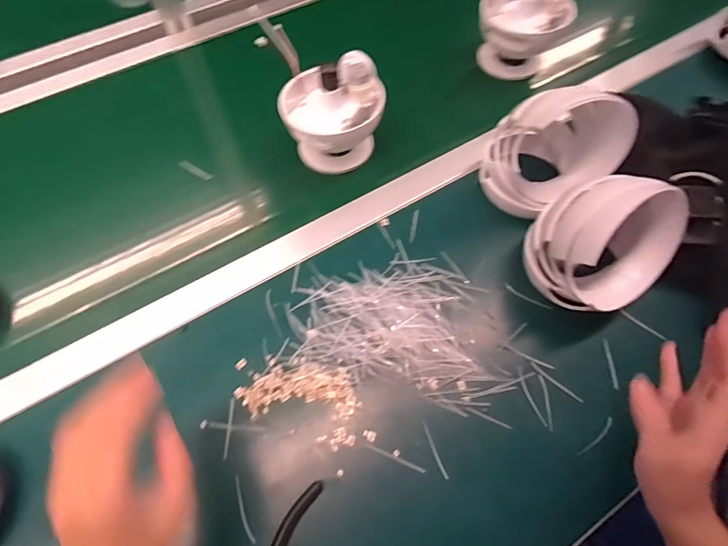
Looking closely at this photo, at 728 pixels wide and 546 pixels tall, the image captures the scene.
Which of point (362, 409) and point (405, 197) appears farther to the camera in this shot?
point (405, 197)

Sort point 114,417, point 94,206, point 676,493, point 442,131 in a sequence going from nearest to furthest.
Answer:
point 114,417 → point 676,493 → point 442,131 → point 94,206

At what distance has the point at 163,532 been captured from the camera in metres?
0.225

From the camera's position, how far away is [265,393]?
374 mm

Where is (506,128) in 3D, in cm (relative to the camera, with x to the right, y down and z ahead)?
(15.2, -15.4, 43.7)

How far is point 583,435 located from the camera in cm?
36.6

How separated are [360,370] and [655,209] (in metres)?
0.301

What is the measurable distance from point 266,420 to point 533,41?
0.534 m

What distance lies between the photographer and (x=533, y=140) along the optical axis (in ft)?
1.699

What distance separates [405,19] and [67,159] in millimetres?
767

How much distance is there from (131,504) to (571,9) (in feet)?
2.283

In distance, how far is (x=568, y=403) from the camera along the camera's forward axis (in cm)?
38.1

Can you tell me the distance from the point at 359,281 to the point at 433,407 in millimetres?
147

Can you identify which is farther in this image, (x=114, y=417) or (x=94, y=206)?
(x=94, y=206)

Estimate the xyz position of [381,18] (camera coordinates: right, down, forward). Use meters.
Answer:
(0.034, -0.507, 0.812)

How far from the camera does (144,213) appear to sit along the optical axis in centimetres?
99.9

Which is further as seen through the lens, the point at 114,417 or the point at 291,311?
the point at 291,311

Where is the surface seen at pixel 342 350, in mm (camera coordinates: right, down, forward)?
(-21, 76, 393)

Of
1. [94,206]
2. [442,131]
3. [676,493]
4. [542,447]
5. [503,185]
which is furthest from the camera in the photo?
[94,206]

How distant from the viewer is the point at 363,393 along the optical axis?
375 mm

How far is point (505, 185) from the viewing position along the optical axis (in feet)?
1.472

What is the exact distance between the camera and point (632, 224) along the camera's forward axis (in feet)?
1.245

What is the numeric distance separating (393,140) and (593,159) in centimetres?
53.2
